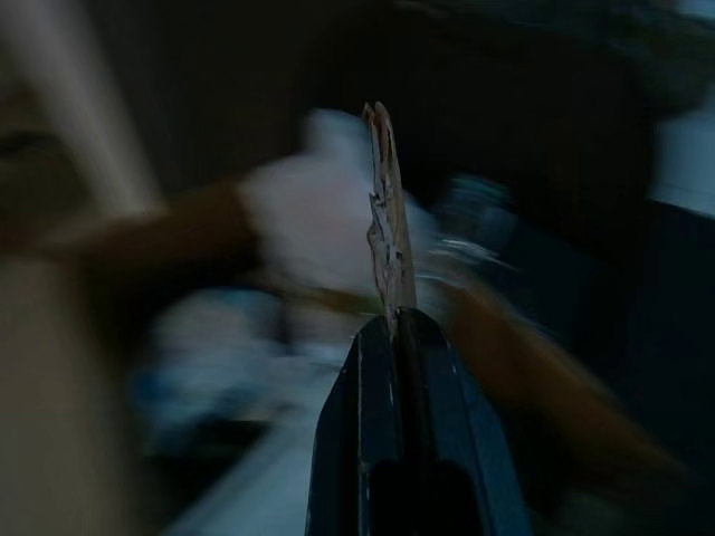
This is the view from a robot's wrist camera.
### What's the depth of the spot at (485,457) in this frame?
Roughly 67 mm.

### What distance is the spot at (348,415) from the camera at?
Roughly 73 mm.

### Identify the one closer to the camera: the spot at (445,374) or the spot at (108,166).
The spot at (445,374).

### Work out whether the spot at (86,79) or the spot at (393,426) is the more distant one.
The spot at (86,79).

